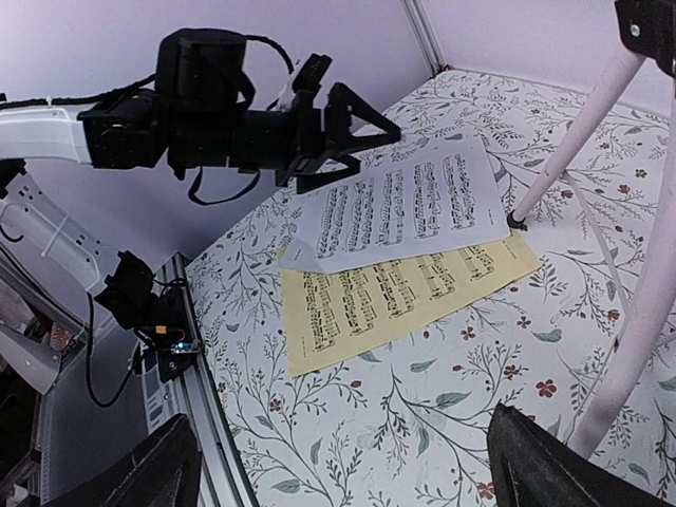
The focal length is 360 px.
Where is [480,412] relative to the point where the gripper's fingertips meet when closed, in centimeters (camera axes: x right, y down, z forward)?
(11.7, 8.3, 17.3)

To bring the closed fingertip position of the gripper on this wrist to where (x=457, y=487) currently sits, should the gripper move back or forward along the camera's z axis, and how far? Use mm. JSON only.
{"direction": "forward", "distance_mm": 139}

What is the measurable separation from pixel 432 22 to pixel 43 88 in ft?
2.62

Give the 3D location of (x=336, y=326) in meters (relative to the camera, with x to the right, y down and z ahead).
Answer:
(-0.003, 0.085, 0.400)

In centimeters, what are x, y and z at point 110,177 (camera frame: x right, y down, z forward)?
(-43.4, -13.9, 57.7)

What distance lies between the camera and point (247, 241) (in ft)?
1.99

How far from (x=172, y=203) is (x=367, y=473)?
1.976 ft

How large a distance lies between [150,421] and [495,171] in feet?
1.94

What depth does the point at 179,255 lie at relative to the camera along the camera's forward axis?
2.306 ft

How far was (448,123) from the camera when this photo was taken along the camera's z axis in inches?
22.41

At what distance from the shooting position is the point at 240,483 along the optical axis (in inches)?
12.32

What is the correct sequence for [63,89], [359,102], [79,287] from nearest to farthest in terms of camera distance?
1. [359,102]
2. [63,89]
3. [79,287]

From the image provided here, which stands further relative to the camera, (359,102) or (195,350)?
(195,350)

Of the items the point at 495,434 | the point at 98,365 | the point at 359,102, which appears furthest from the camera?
the point at 98,365

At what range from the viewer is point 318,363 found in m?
0.38

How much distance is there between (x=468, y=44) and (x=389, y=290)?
585 millimetres

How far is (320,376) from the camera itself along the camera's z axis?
36.4cm

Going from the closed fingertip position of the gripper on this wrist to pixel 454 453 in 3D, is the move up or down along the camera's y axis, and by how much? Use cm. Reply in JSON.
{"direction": "down", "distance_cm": 11.3}

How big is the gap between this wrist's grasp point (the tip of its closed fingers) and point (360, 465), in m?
0.23

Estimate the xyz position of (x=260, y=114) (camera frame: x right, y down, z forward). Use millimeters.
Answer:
(-71, -123, 304)

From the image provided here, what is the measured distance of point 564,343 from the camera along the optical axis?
26.6 cm

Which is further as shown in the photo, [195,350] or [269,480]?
[195,350]

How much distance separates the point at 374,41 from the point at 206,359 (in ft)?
2.29

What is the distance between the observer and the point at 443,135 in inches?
21.64

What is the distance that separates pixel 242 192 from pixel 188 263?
0.18 m

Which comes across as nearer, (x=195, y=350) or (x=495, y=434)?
(x=495, y=434)

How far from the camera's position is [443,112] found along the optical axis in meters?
0.60
